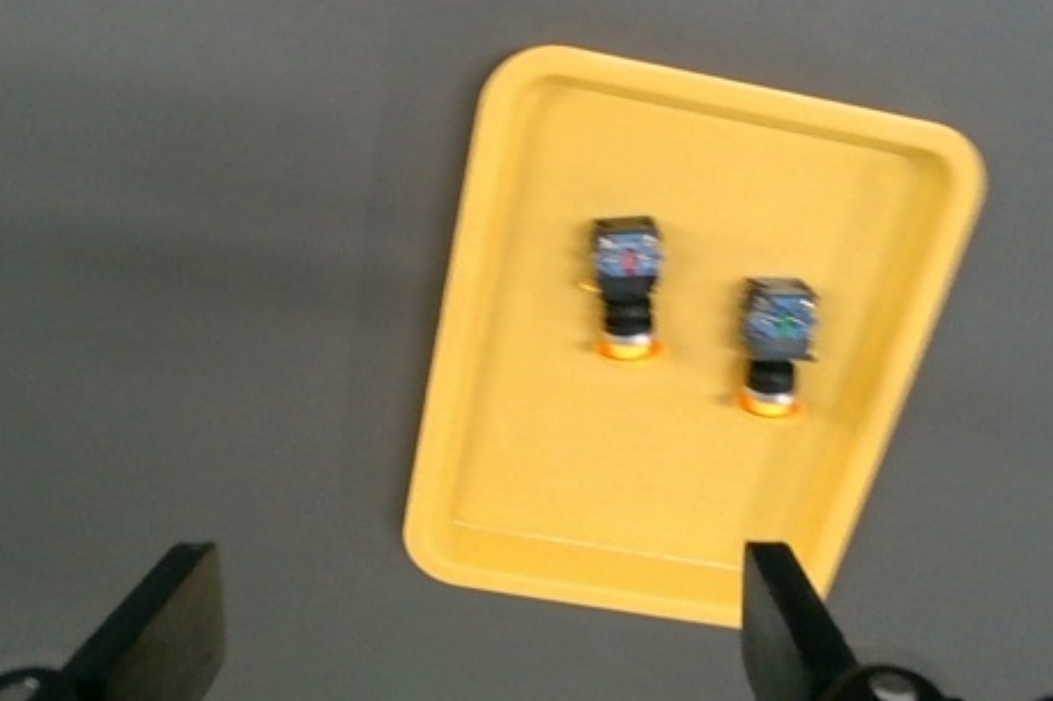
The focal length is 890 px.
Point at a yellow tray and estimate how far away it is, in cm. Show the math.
Position in the image: (580, 476)
Opposite edges: (445, 302), (904, 393)
Span in pixels = √((904 − 445)² + (393 − 302)²) = 468 px
True span ≈ 26.6 cm
Depth = focal length × true span ÷ span in pixels = 890 × 26.6 ÷ 468 = 50.6 cm
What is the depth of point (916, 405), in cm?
53.9
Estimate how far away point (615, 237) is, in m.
0.47
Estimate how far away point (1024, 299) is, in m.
0.52
